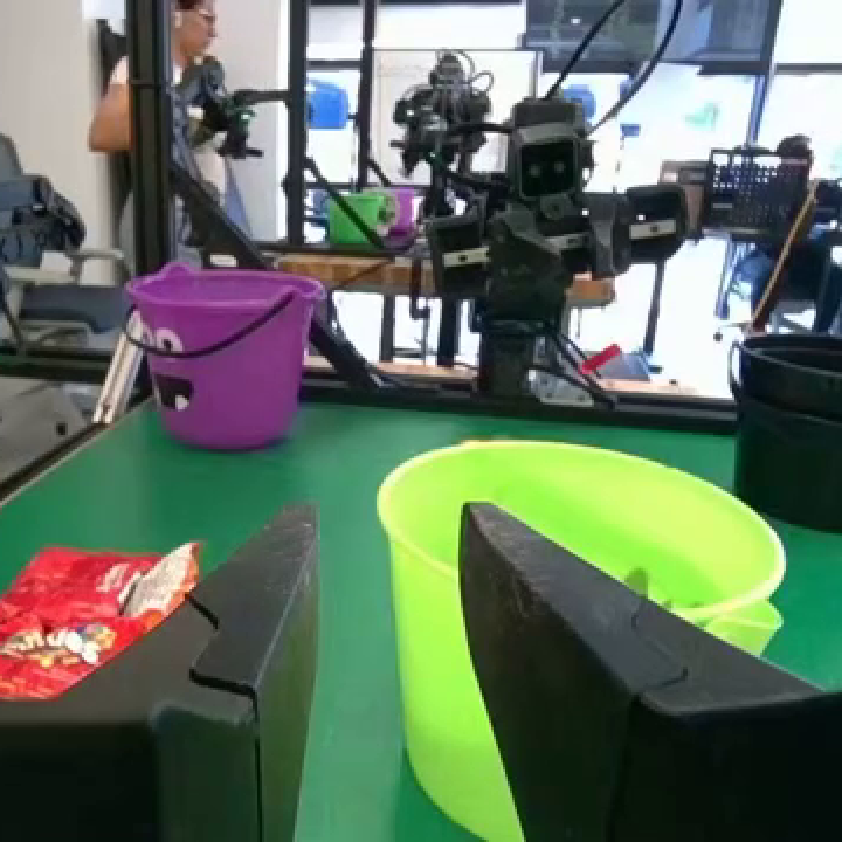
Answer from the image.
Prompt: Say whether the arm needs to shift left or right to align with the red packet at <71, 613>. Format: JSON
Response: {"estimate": "left"}

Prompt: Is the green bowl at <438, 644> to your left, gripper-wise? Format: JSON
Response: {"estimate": false}

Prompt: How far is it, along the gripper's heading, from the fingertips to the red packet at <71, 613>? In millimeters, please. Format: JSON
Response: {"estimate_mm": 228}

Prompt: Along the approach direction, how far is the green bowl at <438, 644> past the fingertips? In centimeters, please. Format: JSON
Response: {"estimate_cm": 12.1}

